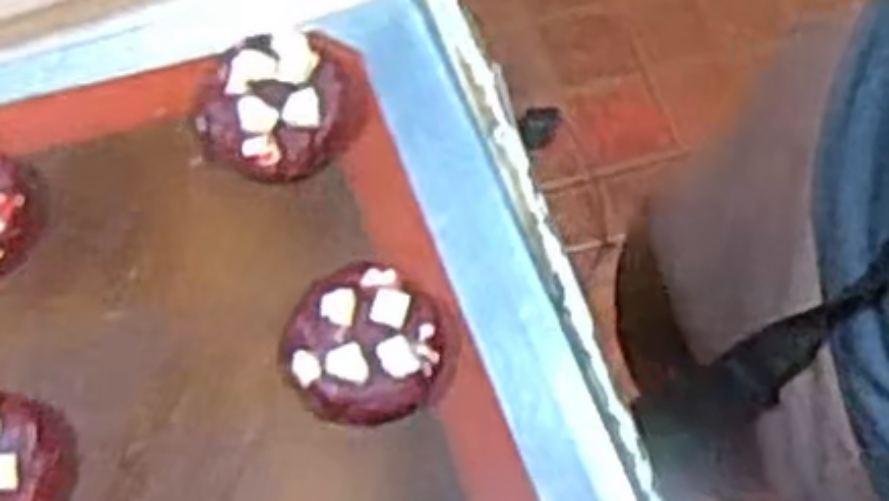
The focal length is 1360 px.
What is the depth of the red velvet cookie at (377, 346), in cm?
52.5
